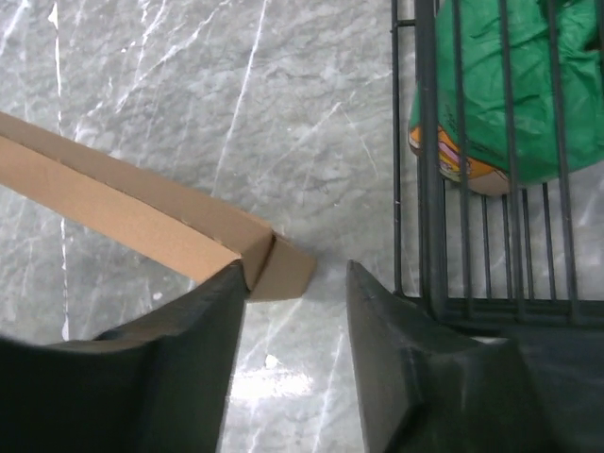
<question>Is the green bag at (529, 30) right of the gripper or left of it?</question>
<answer>Right</answer>
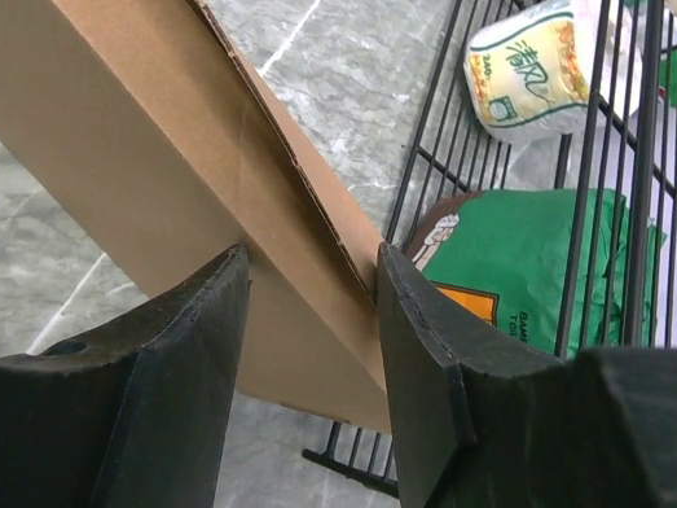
<question>Is the box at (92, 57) right of the gripper or left of it?</question>
<answer>Left</answer>
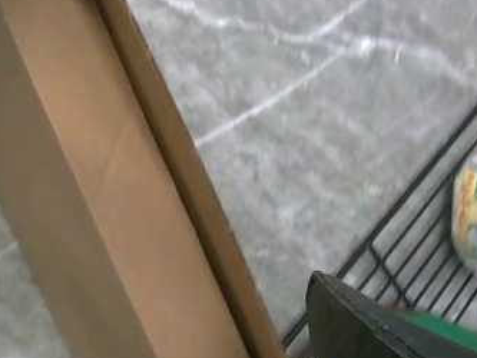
<question>Is the box at (56, 86) right of the gripper or left of it?</question>
<answer>Left</answer>
